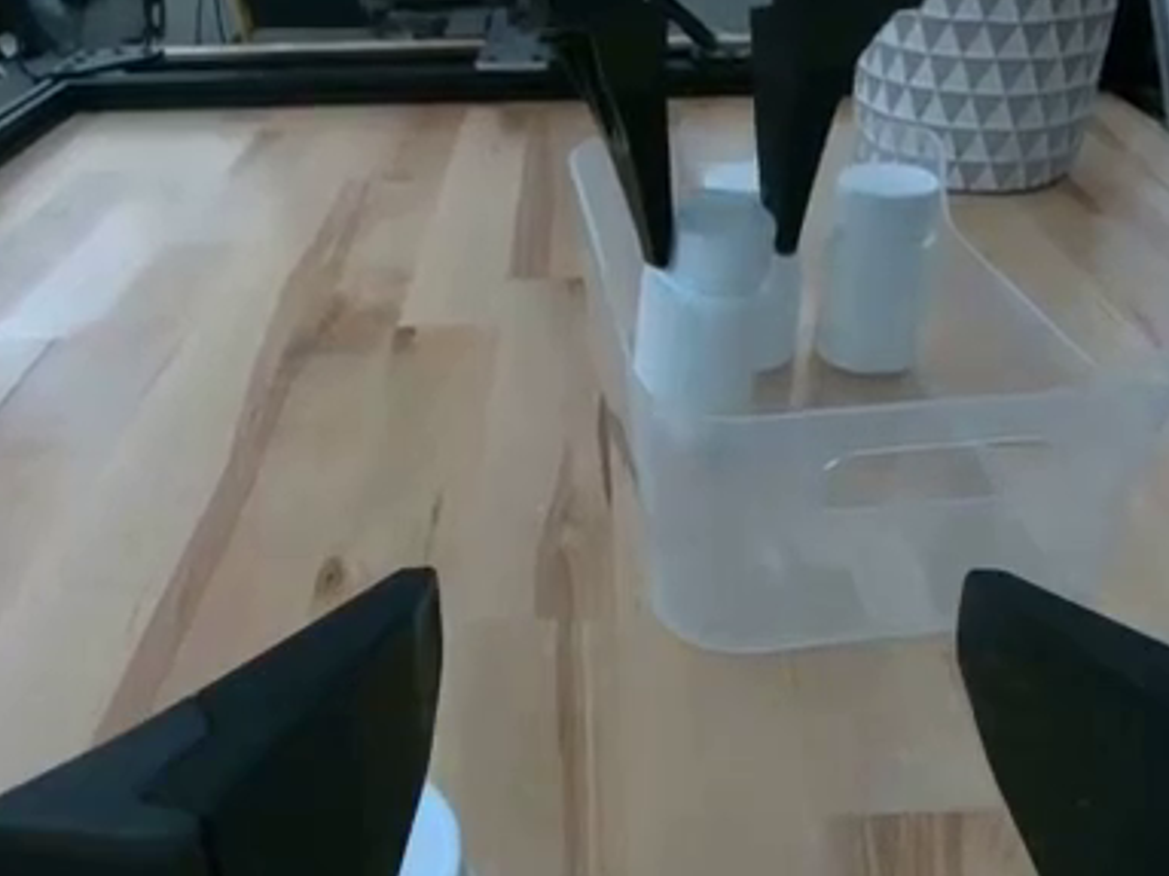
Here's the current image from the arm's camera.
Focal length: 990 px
If you measured the bottle located at 889,190 with a tape, what would you get along its longest side? No need to be exact. Reply in plain English. At its longest, the bottle located at 889,190 measures roughly 0.08 m.
Depth reading at the potted plant? No need to be exact. Reply in plain English. The depth of the potted plant is 0.59 m.
How wide do my fingers need to spread to hold the bottle located at 889,190? No need to be exact. Reply in plain English. The width of the bottle located at 889,190 is 0.04 m.
In this picture, how far from the camera is the bottle located at 889,190? No need to be exact. Reply in plain English. The estimated depth of the bottle located at 889,190 from the camera is 0.36 m.
